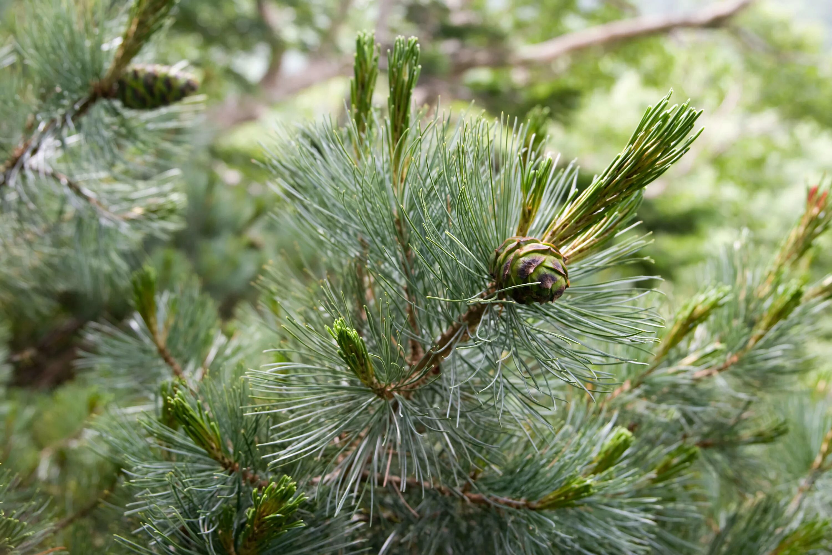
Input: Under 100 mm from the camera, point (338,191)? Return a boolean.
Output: False
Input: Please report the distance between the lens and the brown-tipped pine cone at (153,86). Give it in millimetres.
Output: 377
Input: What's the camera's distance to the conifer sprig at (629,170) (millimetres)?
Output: 251
